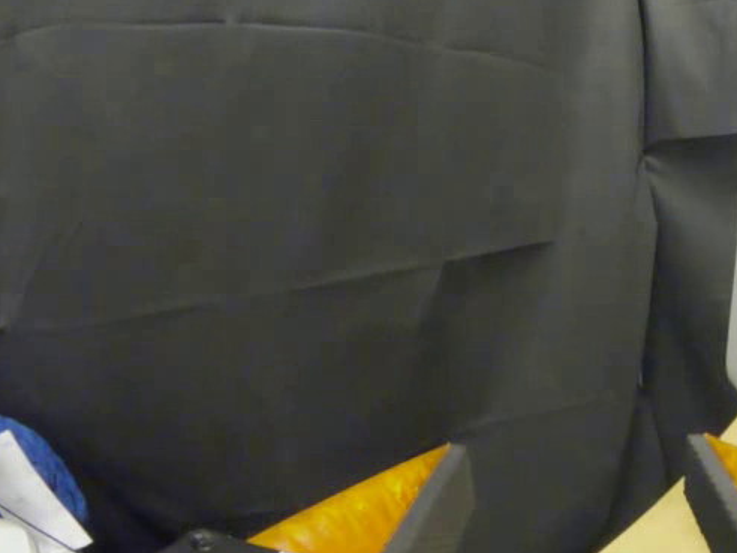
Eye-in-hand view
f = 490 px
[request] Report the depth value at point (658, 51). Answer in a sentence.
[reply] Its depth is about 0.952 m.
[request] In three-dimensional space, how far apart are point (288, 361) and point (668, 71)? Tell me briefly.
[reply] Straight line: 1.155 m.
[request] Distance between point (187, 188) and point (538, 117) please
Tell me briefly.
[reply] approx 0.691 m
[request] what is distance of point (668, 71) to the camera
Answer in a sentence.
[reply] It's about 0.931 m away.
[request] How far is point (604, 104) away from point (490, 408)? Answer in a sentence.
[reply] It's about 0.836 m.
[request] What is the depth value of point (604, 104)? Tell me briefly.
[reply] 0.961 m from the camera.
[request] How far into the scene is point (490, 408), counting from the camera? Tell me briefly.
[reply] Roughly 0.915 m.
